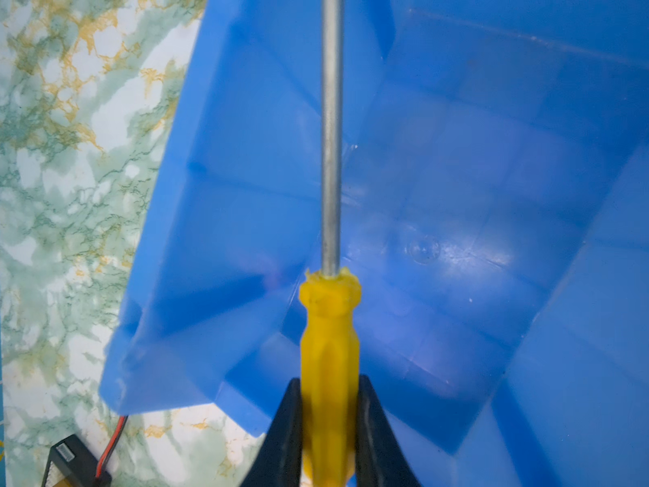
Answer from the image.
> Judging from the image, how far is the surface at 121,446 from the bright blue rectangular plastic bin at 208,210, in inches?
Best guess: 12.3 in.
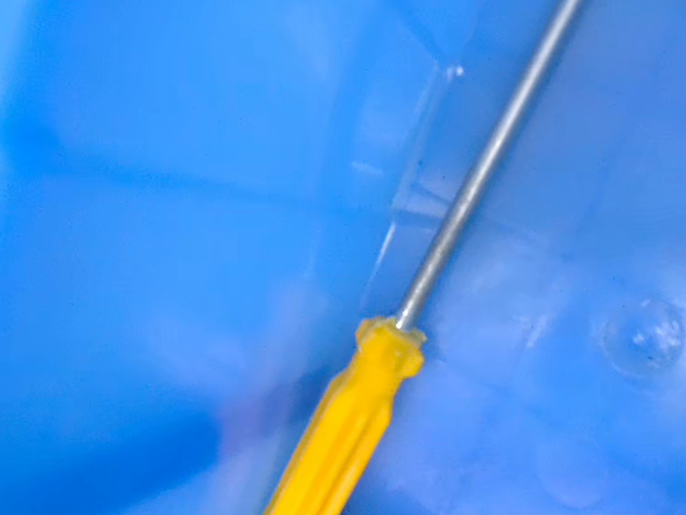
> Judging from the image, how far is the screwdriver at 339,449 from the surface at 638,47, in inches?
Best guess: 4.3 in.
